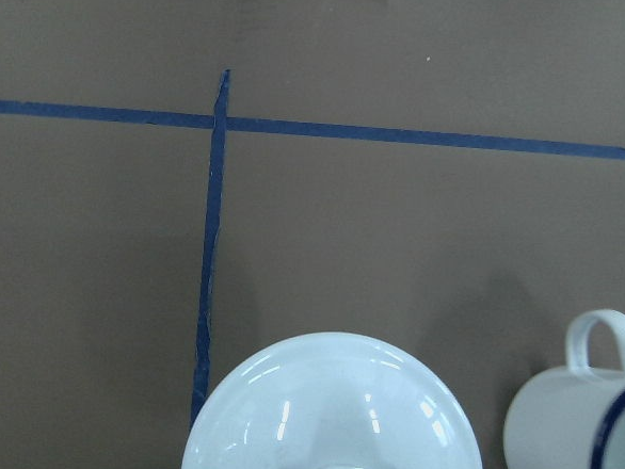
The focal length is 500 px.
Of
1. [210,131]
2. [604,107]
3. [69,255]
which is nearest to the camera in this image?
[69,255]

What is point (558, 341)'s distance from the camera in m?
0.338

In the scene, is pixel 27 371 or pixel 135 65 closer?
pixel 27 371

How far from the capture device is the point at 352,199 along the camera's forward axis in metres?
0.342

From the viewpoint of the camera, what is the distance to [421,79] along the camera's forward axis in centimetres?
36.5

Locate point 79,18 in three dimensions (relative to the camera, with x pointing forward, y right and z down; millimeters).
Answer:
(348, -164, -152)

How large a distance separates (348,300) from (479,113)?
16.7 cm

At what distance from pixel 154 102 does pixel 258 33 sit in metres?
0.090

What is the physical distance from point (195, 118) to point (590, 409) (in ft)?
0.961

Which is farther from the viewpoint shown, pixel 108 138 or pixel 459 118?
pixel 459 118

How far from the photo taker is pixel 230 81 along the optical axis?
350 millimetres

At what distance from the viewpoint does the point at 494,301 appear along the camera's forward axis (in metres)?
0.339

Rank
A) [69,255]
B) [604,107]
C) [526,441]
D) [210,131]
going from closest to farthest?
[526,441], [69,255], [210,131], [604,107]

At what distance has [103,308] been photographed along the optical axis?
313 millimetres

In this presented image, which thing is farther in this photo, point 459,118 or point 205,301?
point 459,118

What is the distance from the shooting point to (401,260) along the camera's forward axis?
1.108 ft

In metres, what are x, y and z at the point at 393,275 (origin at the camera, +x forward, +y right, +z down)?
(0.335, 0.054, 0.028)

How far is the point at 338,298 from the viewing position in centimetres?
32.8

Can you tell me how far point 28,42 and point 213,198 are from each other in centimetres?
17.0

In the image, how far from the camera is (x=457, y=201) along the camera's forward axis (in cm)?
35.0

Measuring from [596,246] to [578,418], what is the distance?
5.69 inches

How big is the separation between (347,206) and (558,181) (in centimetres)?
15.5

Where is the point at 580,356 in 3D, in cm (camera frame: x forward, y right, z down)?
(31.1, 16.8, 7.6)
